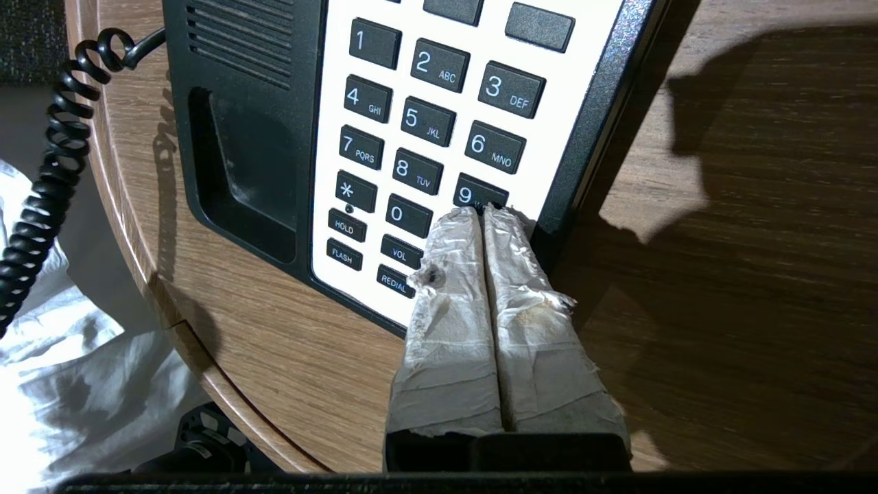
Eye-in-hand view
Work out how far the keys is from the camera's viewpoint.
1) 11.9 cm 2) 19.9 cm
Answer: 1)
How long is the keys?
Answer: 1.4 cm
